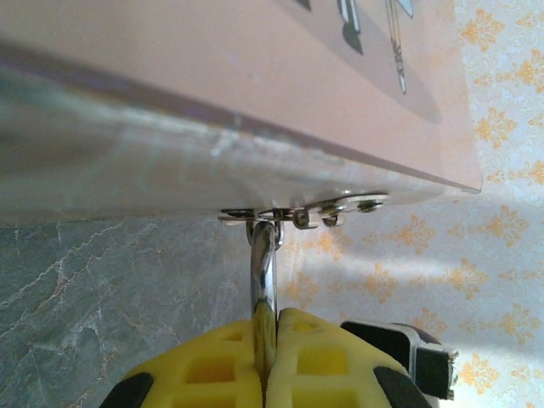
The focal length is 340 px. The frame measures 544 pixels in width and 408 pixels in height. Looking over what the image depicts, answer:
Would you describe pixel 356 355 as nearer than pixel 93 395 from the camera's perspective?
Yes

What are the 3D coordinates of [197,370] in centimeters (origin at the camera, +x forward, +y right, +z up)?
(6.9, -1.5, -3.4)

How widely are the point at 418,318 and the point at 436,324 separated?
27 millimetres

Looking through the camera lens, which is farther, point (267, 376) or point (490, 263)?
point (490, 263)

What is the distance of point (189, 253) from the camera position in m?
0.25

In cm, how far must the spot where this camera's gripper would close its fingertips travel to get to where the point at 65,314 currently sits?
9.7

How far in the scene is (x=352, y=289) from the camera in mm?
526

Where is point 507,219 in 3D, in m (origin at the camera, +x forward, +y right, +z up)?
(0.477, 0.345, -0.022)

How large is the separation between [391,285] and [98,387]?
453 mm

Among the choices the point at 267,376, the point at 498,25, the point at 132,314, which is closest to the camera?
the point at 267,376

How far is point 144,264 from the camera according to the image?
0.20 m

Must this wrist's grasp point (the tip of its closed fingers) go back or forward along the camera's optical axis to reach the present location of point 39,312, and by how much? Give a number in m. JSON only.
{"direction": "forward", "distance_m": 0.033}

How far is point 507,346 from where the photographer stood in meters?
0.48

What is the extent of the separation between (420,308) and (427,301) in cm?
1.6

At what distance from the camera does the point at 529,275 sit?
0.47 m

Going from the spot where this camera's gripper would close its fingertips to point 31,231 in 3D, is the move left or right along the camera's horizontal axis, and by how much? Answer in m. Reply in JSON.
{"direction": "left", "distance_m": 0.092}

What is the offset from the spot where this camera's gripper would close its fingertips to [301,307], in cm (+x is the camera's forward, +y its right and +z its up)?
(45.0, 5.3, -13.2)

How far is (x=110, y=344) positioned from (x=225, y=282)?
0.524 ft

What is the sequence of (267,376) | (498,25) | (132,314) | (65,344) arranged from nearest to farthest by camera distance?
(267,376) < (65,344) < (132,314) < (498,25)

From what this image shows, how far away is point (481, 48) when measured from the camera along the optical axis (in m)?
0.48

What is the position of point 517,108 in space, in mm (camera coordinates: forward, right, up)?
(471, 354, 137)

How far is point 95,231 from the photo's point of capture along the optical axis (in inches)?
6.25

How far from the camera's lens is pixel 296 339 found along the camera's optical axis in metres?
0.07

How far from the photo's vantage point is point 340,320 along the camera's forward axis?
53.0 centimetres

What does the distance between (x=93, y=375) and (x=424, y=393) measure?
167mm

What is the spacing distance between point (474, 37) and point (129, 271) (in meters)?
0.56

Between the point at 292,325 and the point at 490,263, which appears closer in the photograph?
the point at 292,325
